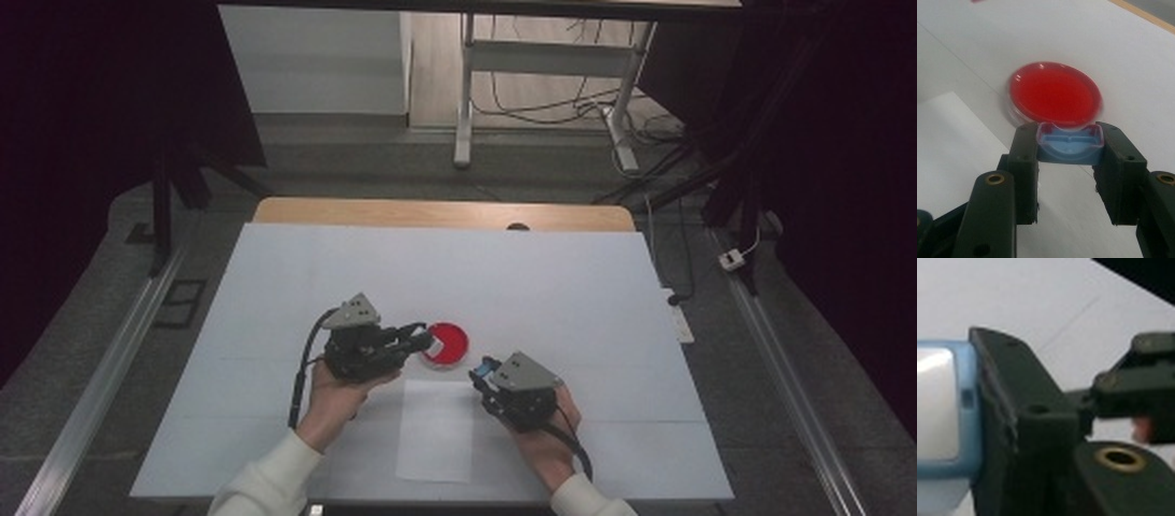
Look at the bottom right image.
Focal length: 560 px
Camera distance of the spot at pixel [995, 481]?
About 93mm
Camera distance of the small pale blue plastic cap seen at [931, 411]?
About 100mm
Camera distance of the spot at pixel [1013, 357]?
About 106mm
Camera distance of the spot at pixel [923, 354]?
About 104mm
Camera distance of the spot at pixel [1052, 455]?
About 88mm
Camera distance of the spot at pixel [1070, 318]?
About 427mm
